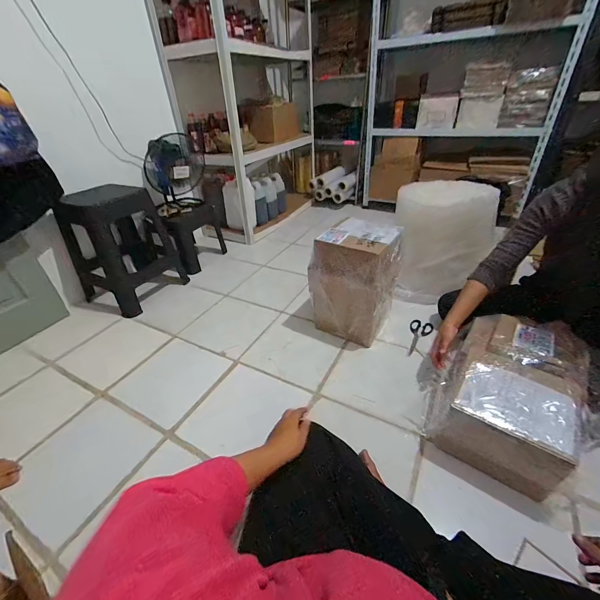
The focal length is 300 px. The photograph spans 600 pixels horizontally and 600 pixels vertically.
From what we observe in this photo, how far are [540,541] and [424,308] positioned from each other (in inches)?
28.66

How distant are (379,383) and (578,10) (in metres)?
2.047

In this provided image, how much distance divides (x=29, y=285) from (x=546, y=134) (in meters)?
2.728

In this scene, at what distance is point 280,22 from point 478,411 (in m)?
2.659

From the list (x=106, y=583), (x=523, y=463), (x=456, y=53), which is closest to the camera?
(x=106, y=583)

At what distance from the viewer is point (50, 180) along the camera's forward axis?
1131 millimetres

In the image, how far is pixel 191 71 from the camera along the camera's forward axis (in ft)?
4.836

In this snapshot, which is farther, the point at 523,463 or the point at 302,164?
the point at 302,164

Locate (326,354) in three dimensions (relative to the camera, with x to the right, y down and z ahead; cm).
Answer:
(9.3, 18.7, 103.6)

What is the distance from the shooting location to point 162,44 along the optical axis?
1459mm

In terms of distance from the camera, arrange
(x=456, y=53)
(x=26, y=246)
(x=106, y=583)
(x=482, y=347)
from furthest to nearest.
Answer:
1. (x=456, y=53)
2. (x=26, y=246)
3. (x=482, y=347)
4. (x=106, y=583)

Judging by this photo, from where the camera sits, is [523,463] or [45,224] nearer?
[523,463]

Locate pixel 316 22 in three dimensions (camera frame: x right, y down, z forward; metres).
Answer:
(0.111, -1.892, 2.043)

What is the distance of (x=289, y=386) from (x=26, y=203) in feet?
3.821

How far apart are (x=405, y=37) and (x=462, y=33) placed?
41.7 cm

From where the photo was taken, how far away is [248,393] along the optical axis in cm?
99.2

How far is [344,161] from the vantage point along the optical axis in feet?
7.375

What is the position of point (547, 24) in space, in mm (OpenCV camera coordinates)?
(1173, -1306, 1420)

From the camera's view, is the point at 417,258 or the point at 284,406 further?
the point at 417,258

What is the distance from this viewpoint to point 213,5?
4.164ft

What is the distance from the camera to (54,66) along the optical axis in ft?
4.247

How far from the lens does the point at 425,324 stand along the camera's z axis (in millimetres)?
1158

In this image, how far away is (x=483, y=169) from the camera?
1862mm
